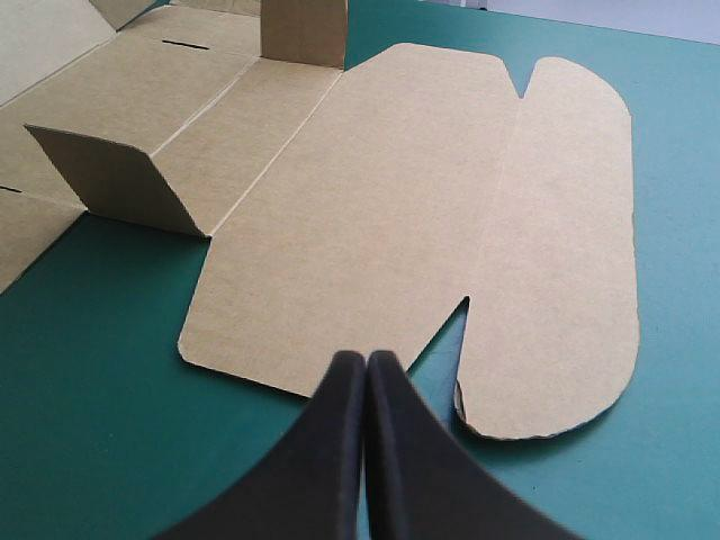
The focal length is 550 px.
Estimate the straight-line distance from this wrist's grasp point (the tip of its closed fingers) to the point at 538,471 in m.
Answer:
0.188

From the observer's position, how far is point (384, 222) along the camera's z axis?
1.326 ft

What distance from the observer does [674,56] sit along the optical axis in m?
0.617

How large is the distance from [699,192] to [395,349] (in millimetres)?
288

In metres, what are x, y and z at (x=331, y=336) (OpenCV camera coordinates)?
(-0.016, 0.055, 0.326)

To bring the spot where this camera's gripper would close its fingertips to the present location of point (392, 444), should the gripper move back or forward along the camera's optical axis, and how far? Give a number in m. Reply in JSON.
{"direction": "back", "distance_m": 0.040}

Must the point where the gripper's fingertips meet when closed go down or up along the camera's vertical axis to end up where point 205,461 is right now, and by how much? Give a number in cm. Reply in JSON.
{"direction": "down", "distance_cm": 7.4}

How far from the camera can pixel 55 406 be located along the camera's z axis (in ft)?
0.962

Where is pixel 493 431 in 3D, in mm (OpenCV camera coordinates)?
(68, 95, 283)

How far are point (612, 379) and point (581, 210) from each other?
0.491ft

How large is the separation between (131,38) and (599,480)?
24.38 inches

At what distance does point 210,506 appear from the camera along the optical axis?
65 mm

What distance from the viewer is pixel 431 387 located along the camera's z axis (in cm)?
30.4

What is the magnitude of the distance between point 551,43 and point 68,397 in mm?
595

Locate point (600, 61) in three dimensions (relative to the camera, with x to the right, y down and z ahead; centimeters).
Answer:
(26.1, -19.7, 60.5)

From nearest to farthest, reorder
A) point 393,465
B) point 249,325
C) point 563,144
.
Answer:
point 393,465
point 249,325
point 563,144

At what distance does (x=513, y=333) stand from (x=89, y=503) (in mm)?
237

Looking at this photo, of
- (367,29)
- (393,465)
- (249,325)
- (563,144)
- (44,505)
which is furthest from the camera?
(367,29)

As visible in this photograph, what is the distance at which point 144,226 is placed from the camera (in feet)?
1.306

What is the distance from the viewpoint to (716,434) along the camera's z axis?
28.6 centimetres

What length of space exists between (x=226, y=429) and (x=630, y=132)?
1.390 feet

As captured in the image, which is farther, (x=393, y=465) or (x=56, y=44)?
(x=56, y=44)

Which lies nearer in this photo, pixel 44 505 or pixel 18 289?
pixel 44 505

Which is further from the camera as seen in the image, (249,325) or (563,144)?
(563,144)

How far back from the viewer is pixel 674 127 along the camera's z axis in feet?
1.666

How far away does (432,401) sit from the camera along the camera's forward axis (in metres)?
0.298

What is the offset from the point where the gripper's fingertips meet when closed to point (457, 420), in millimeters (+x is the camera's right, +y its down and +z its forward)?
(50, 60, 168)
